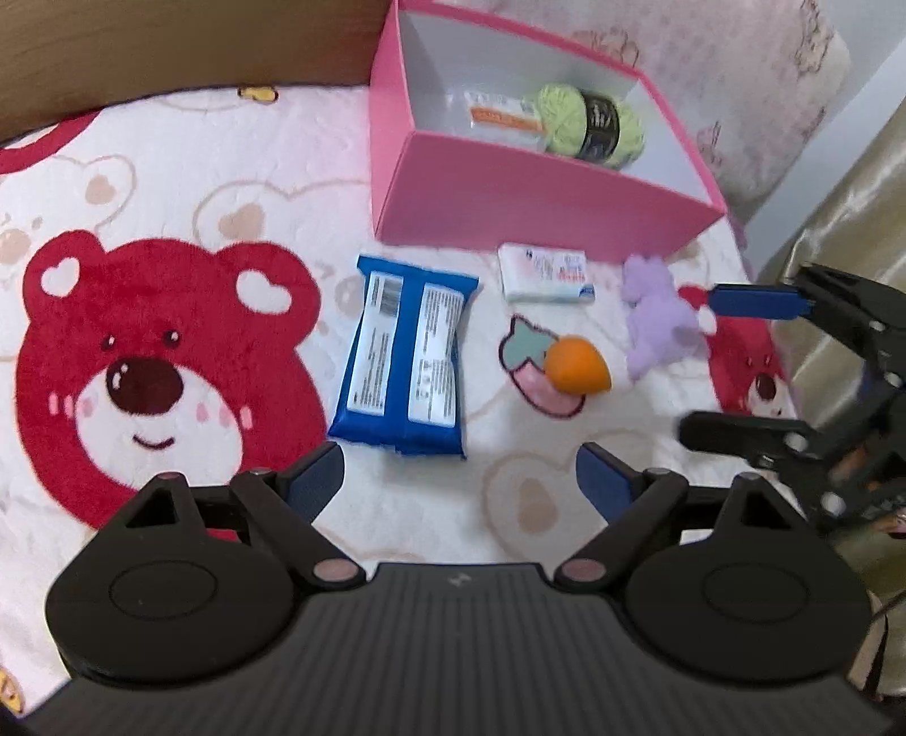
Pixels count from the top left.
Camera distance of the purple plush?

33.6 centimetres

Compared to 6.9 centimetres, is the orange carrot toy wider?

no

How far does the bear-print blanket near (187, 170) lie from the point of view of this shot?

26.2 centimetres

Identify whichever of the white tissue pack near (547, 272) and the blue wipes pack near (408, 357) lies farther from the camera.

the white tissue pack

